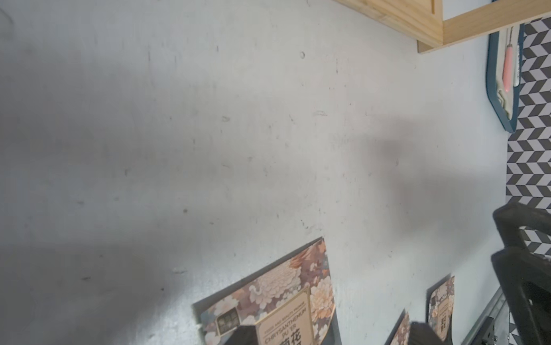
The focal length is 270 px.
1. What is the Euclidean distance between point (503, 143) and point (236, 71), in cm? Return JSON.
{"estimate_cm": 62.2}
2. Which object lies further away from the lens, point (217, 199) or point (433, 207)? Return JSON.
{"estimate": "point (433, 207)"}
3. Distance from camera: which is greater, point (236, 71) or point (5, 98)? Return JSON.
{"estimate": "point (236, 71)"}
4. how much deeper in the frame is point (503, 143) than point (150, 209)
Give it in cm. Return JSON.
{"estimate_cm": 38.9}
5. how far between point (217, 199) and point (150, 209)
Give it in cm. Return JSON.
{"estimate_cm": 2.6}
6. Estimate the camera's range to point (508, 105). Give it in cm. Return JSON.
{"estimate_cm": 43.0}
